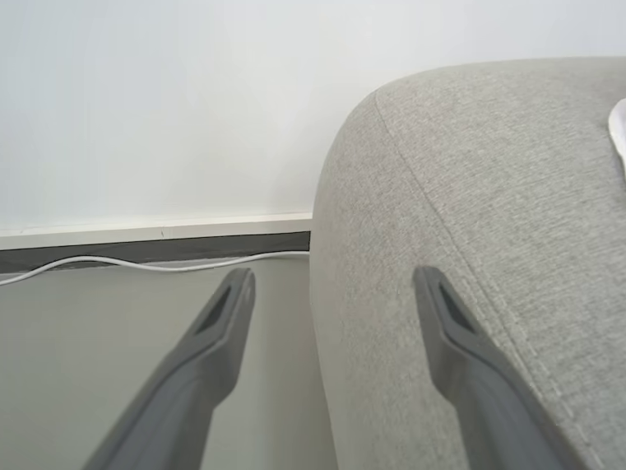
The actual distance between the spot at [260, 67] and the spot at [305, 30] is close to 5 cm.
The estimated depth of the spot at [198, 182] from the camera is 48 cm.
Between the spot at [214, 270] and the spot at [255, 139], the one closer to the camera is the spot at [255, 139].
